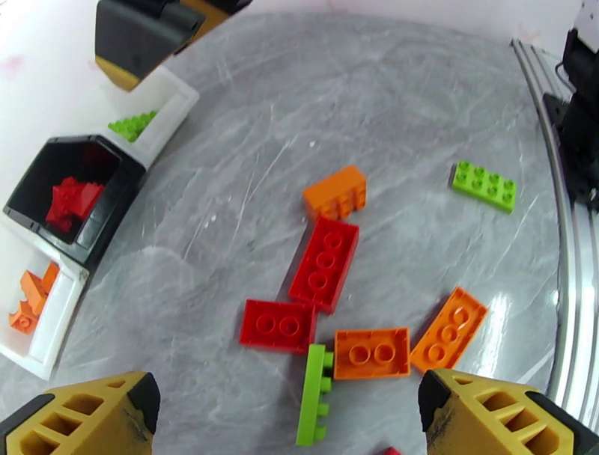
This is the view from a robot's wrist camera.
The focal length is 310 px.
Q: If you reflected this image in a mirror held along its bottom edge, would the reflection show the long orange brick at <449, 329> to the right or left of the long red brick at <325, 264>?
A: right
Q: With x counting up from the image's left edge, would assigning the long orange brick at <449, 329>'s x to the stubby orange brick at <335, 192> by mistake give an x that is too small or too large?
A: too large
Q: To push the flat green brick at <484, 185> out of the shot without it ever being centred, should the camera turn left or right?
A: left
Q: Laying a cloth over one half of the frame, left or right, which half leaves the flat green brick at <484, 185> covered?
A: right
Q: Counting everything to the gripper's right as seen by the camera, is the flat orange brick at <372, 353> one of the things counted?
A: yes
